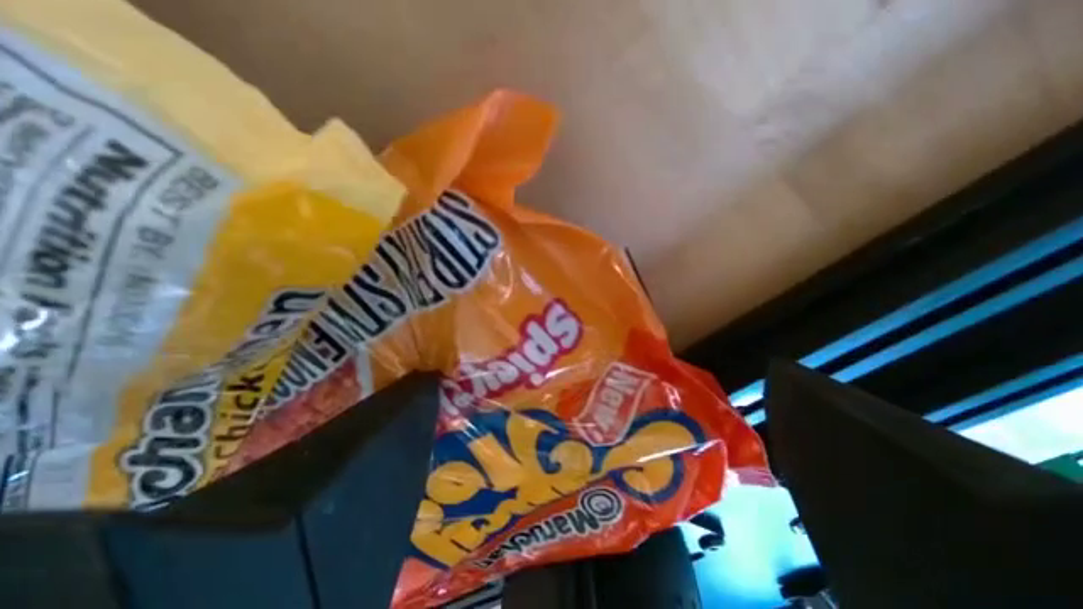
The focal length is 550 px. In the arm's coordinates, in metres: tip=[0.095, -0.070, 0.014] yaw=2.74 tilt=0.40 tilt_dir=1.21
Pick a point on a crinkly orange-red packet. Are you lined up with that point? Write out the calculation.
Crinkly orange-red packet: pixel (559, 425)
Going straight down, the gripper lands at: (591, 398)
Gap right in the picture ≈ -0.007 m
Gap up in the picture ≈ 0.004 m
Picture right, in the arm's axes = (cos(yaw), sin(yaw)) = (cos(2.74), sin(2.74)) = (-0.920, 0.391)
Picture up, in the arm's axes = (-sin(yaw), cos(yaw)) = (-0.391, -0.920)
Move = gap right × picture right + gap up × picture up = -0.007 × (-0.920, 0.391) + 0.004 × (-0.391, -0.920) = (0.005, -0.006) m
Target = tip + move = (0.095, -0.070) + (0.005, -0.006) = (0.100, -0.076) m
Distance to move = √(0.005² + (-0.006)²) = 0.008 m
Lined up (within 0.02 m)? 0.008 < 0.02, so yes
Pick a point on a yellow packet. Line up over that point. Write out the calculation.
Yellow packet: pixel (154, 288)
Going straight down, the gripper lands at: (591, 398)
Gap right in the picture ≈ -0.058 m
Gap up in the picture ≈ 0.044 m
Picture right, in the arm's axes = (cos(yaw), sin(yaw)) = (cos(2.74), sin(2.74)) = (-0.920, 0.391)
Picture up, in the arm's axes = (-sin(yaw), cos(yaw)) = (-0.391, -0.920)
Move = gap right × picture right + gap up × picture up = -0.058 × (-0.920, 0.391) + 0.044 × (-0.391, -0.920) = (0.036, -0.063) m
Target = tip + move = (0.095, -0.070) + (0.036, -0.063) = (0.131, -0.133) m
Distance to move = √(0.036² + (-0.063)²) = 0.073 m
Lined up already (within 0.02 m)? 0.073 ≥ 0.02, so no
